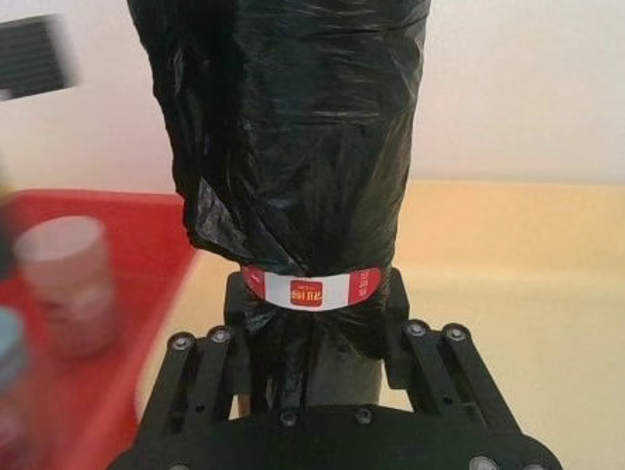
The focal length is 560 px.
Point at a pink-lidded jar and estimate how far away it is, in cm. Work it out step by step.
Pixel: (64, 252)
Edges: (53, 219), (96, 351)
Apparent span = √((96 − 53)² + (351 − 219)²) = 139 px
Physical span ≈ 9.0 cm
Distance from the camera = focal length × physical span ÷ apparent span = 560 × 9.0 ÷ 139 = 36.3 cm
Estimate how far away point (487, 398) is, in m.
0.130
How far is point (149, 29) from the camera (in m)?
0.116
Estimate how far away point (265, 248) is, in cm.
13.6
